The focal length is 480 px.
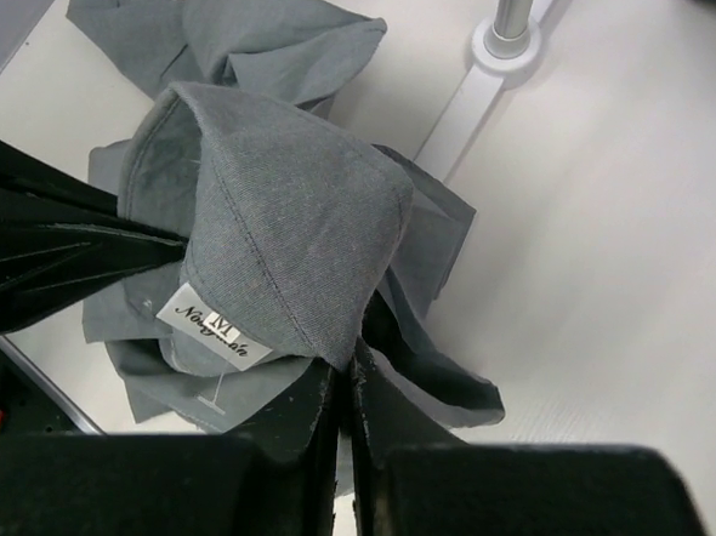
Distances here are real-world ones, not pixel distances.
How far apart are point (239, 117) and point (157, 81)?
1.325 feet

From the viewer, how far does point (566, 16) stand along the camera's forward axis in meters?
0.412

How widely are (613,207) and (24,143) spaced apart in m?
0.575

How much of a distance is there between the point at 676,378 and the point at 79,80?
0.618 m

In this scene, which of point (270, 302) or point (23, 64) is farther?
point (23, 64)

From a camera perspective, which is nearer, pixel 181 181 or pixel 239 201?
pixel 239 201

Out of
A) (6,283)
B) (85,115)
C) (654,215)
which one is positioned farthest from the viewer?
(85,115)

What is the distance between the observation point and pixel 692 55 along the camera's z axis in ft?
1.266

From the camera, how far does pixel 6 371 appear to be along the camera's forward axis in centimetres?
44.1

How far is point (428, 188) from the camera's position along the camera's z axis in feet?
1.198

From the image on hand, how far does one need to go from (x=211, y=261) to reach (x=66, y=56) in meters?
0.521

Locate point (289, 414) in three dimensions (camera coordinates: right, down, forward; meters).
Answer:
(-0.012, 0.026, 0.085)

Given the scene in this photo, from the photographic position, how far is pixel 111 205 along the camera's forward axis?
18.1cm

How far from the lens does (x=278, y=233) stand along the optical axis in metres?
0.126

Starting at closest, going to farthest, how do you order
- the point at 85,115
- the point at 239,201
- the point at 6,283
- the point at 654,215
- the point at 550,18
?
the point at 239,201 < the point at 6,283 < the point at 654,215 < the point at 550,18 < the point at 85,115

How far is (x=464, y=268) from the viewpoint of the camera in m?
0.387

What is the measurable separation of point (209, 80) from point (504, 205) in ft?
0.880

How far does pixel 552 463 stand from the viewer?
3.3 cm

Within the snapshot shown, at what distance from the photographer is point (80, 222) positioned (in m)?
0.169

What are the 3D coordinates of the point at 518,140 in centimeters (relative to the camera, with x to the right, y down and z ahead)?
(13.4, -10.7, 39.9)

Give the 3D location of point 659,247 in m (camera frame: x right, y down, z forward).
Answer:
(0.231, -0.015, 0.362)

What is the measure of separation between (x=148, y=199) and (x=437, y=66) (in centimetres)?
32.4

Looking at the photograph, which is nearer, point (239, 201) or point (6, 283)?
point (239, 201)
